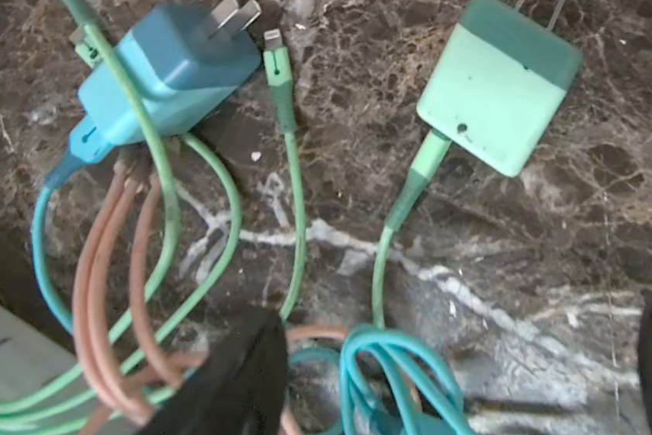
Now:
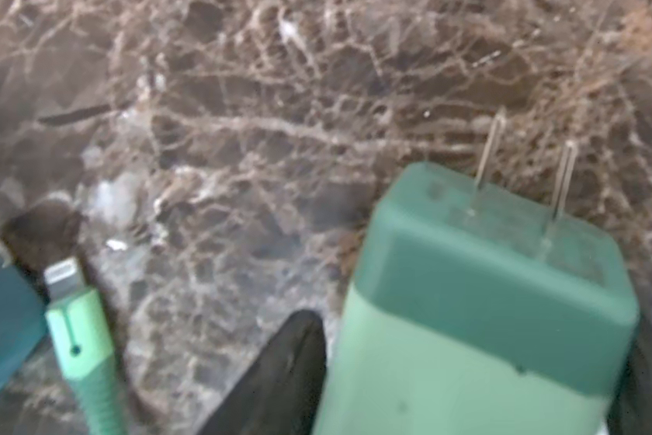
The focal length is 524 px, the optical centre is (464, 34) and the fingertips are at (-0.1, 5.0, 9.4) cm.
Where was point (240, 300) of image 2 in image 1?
[361, 60]
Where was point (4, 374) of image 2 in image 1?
[244, 73]
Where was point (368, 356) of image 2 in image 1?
[457, 54]
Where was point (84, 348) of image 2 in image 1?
[280, 71]
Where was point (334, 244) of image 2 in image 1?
[415, 33]
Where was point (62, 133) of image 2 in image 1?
out of view
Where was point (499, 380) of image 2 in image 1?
[516, 71]
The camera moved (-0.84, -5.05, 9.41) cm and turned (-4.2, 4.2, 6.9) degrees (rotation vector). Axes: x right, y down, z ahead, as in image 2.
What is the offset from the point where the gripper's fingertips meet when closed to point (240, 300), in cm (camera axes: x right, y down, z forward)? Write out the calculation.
In image 1: (361, 60)
Lens distortion: small
Corrected for the turn = (361, 60) rotated by (4.2, -4.2, -6.9) degrees = (322, 36)
Disparity in y = 36 − 300 = -264 px
Pixels from centre = 36 − 34 = 2 px
Depth = (focal length × move down − pixels from centre × move ahead) / disparity = (524 × (-5.05) − 2 × 9.41) / (-264) = (-2646.2 − 18.82) / (-264) = -2665.02 / (-264) = 10.1 cm
Right of the camera ≈ -4.3 cm
Down from the camera ≈ 4.8 cm
From the fingertips = (right, down, depth) − fingertips = (-4.3, 4.8, 10.1) − (-0.1, 5.0, 9.4) = (-4.2, -0.2, 0.7) cm
If I closed now, would that point be between the fingertips? maybe
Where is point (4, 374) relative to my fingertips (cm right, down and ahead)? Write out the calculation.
In image 1: (244, 73)
Lens distortion: small
Corrected for the turn = (244, 73) rotated by (4.2, -4.2, -6.9) degrees = (203, 65)
Disparity in y = 65 − 374 = -309 px
Pixels from centre = 65 − 34 = 31 px
Depth = (focal length × move down − pixels from centre × move ahead) / disparity = (524 × (-5.05) − 31 × 9.41) / (-309) = (-2646.2 − 291.71) / (-309) = -2937.91 / (-309) = 9.5 cm
Right of the camera ≈ -8.4 cm
Down from the camera ≈ 5.8 cm
From the fingertips = (right, down, depth) − fingertips = (-8.4, 5.8, 9.5) − (-0.1, 5.0, 9.4) = (-8.3, 0.8, 0.1) cm
If I closed now, would that point be between the fingertips? no
